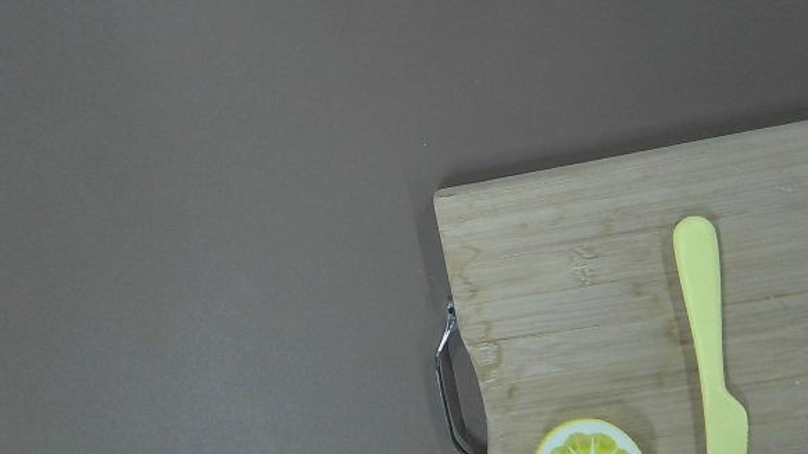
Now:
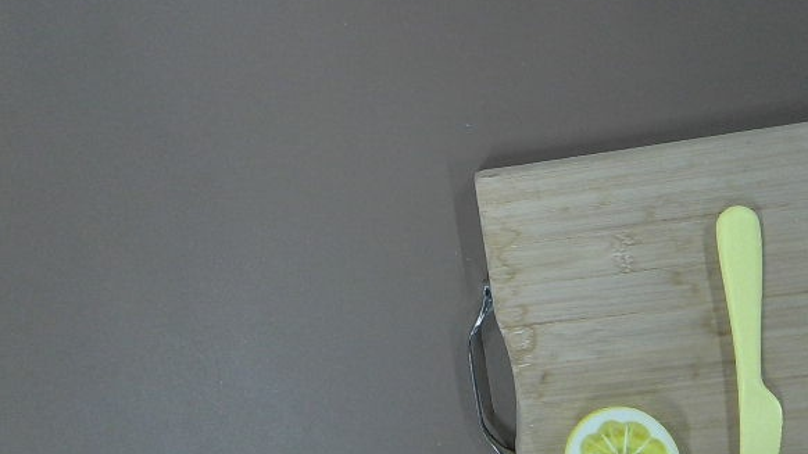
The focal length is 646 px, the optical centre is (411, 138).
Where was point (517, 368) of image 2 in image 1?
[483, 384]
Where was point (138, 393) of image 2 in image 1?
[113, 422]
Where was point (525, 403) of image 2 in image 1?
[493, 418]
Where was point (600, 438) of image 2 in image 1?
[567, 450]
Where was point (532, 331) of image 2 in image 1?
[496, 346]
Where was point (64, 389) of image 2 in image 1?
[41, 420]
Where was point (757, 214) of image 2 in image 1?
[712, 223]
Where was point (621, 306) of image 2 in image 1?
[583, 319]
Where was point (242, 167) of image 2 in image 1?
[203, 195]
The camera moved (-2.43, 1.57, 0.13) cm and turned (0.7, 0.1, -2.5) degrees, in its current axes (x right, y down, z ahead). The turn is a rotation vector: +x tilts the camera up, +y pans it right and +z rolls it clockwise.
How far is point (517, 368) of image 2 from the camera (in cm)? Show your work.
Match in image 1: (483, 384)
Lens distortion: small
Corrected for the turn = (483, 384) rotated by (-0.7, -0.1, 2.5) degrees = (471, 396)
Parallax in x = 471 - 517 = -46 px
Pixels from centre = 471 - 411 = 60 px
Depth = (focal length × move right - pixels from centre × move ahead) / parallax = (646 × (-2.43) - 60 × 0.13) / (-46) = (-1569.78 - 7.8) / (-46) = -1577.58 / (-46) = 34.3 cm
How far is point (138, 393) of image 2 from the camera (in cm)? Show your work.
Match in image 1: (113, 422)
Lens distortion: small
Corrected for the turn = (113, 422) rotated by (-0.7, -0.1, 2.5) degrees = (98, 418)
Parallax in x = 98 - 138 = -40 px
Pixels from centre = 98 - 411 = -313 px
Depth = (focal length × move right - pixels from centre × move ahead) / parallax = (646 × (-2.43) - (-313) × 0.13) / (-40) = (-1569.78 - (-40.69)) / (-40) = -1529.09 / (-40) = 38.2 cm
